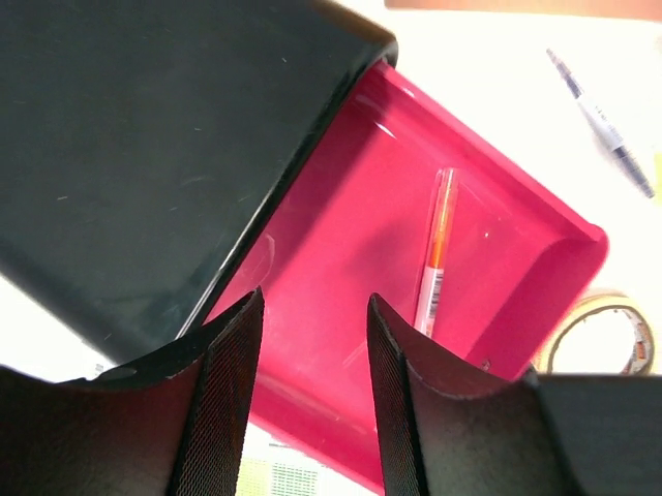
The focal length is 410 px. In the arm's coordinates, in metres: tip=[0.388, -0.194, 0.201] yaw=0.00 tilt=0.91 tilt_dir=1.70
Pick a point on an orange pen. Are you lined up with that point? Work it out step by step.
Orange pen: at (445, 209)
Where the gripper would land if lowered straight down: (339, 286)
Error right in the image ≈ 0.054 m
Error up in the image ≈ 0.041 m
Image right, in the arm's axes = (cos(yaw), sin(yaw)) = (cos(0.00), sin(0.00)) = (1.000, 0.000)
Image up, in the arm's axes = (-sin(yaw), cos(yaw)) = (0.000, 1.000)
Move = error right * image right + error up * image up = 0.054 * (1.000, 0.000) + 0.041 * (0.000, 1.000) = (0.054, 0.041) m
New position = tip + move = (0.388, -0.194) + (0.054, 0.041) = (0.442, -0.153) m
Distance to move = sqrt(0.054^2 + 0.041^2) = 0.068 m
Lined up (within 0.02 m)? 0.068 >= 0.02, so no
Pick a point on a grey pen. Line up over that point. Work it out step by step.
Grey pen: at (603, 128)
Where the gripper would land if lowered straight down: (339, 286)
Error right in the image ≈ 0.185 m
Error up in the image ≈ 0.118 m
Image right, in the arm's axes = (cos(yaw), sin(yaw)) = (cos(0.00), sin(0.00)) = (1.000, 0.000)
Image up, in the arm's axes = (-sin(yaw), cos(yaw)) = (0.000, 1.000)
Move = error right * image right + error up * image up = 0.185 * (1.000, 0.000) + 0.118 * (0.000, 1.000) = (0.185, 0.118) m
New position = tip + move = (0.388, -0.194) + (0.185, 0.118) = (0.573, -0.076) m
Distance to move = sqrt(0.185^2 + 0.118^2) = 0.219 m
Lined up before the move (within 0.02 m)? 0.219 >= 0.02, so no
